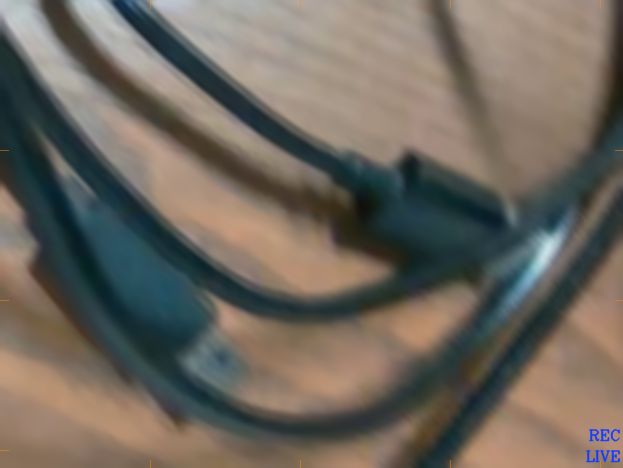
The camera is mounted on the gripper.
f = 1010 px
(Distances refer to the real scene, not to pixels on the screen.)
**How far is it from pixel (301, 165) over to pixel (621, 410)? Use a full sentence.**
Measured in 3D, the distance from pixel (301, 165) to pixel (621, 410) is 8.6 centimetres.

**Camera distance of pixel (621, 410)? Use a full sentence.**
Relative to the camera, pixel (621, 410) sits at a depth of 21.7 centimetres.

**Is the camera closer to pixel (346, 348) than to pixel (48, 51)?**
No.

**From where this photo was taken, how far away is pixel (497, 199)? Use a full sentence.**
The estimated depth of pixel (497, 199) from the camera is 19.0 centimetres.

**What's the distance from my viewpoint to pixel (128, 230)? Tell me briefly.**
Pixel (128, 230) sits 15.8 centimetres from the camera.

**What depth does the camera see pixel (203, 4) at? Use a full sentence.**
In this image, the depth of pixel (203, 4) is roughly 16.2 centimetres.

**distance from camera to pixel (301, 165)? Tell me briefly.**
From the lens, pixel (301, 165) is about 17.5 centimetres away.

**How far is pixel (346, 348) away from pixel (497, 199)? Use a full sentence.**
Measured in 3D, the distance from pixel (346, 348) to pixel (497, 199) is 3.8 centimetres.

